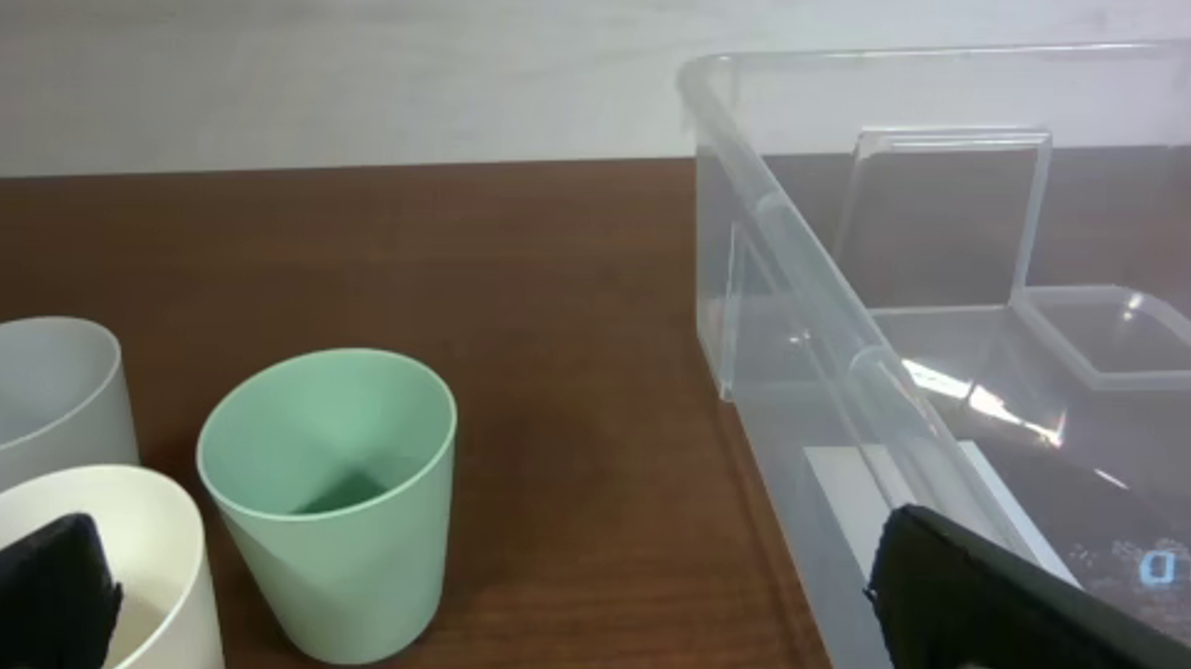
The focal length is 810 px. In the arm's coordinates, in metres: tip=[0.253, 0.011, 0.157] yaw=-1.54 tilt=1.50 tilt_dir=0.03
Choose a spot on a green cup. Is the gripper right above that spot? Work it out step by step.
Green cup: at (327, 445)
Where the gripper would land: below the image
Offset right in the image ≈ -0.066 m
Offset up in the image ≈ 0.154 m
Image right, in the arm's axes = (cos(yaw), sin(yaw)) = (cos(-1.54), sin(-1.54)) = (0.031, -1.000)
Image up, in the arm's axes = (-sin(yaw), cos(yaw)) = (1.000, 0.031)
Move = offset right × image right + offset up × image up = -0.066 × (0.031, -1.000) + 0.154 × (1.000, 0.031) = (0.152, 0.071) m
New position = tip + move = (0.253, 0.011) + (0.152, 0.071) = (0.405, 0.082) m
Distance to move = √(0.152² + 0.071²) = 0.168 m
Lined up (within 0.02 m)? 0.168 ≥ 0.02, so no
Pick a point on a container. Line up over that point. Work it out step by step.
Container: at (997, 211)
Where the gripper would land: below the image
Offset right in the image ≈ 0.247 m
Offset up in the image ≈ 0.300 m
Image right, in the arm's axes = (cos(yaw), sin(yaw)) = (cos(-1.54), sin(-1.54)) = (0.031, -1.000)
Image up, in the arm's axes = (-sin(yaw), cos(yaw)) = (1.000, 0.031)
Move = offset right × image right + offset up × image up = 0.247 × (0.031, -1.000) + 0.300 × (1.000, 0.031) = (0.308, -0.238) m
New position = tip + move = (0.253, 0.011) + (0.308, -0.238) = (0.561, -0.227) m
Distance to move = √(0.308² + (-0.238)²) = 0.389 m
Lined up already (within 0.02 m)? 0.389 ≥ 0.02, so no
